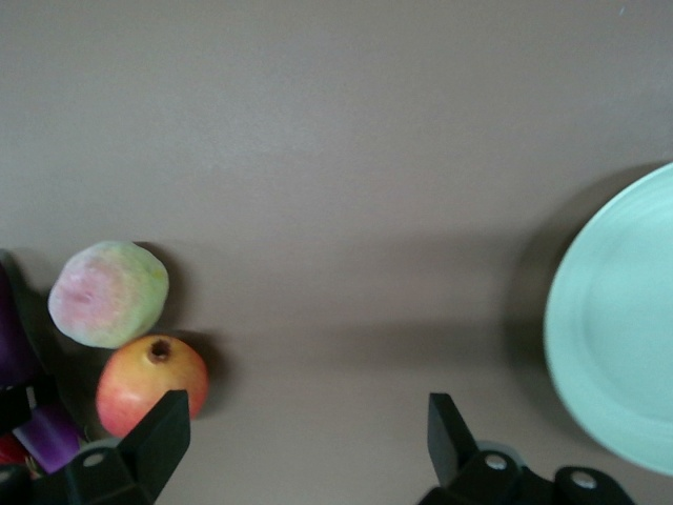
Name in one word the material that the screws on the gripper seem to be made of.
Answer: Metal
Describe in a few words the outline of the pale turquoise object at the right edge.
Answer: Round, partly cut off
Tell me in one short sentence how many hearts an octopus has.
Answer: An octopus has three hearts.
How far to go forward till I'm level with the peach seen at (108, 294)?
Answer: roughly 0.119 meters
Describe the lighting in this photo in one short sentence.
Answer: The lighting is rather dim, with soft shadows on the surface.
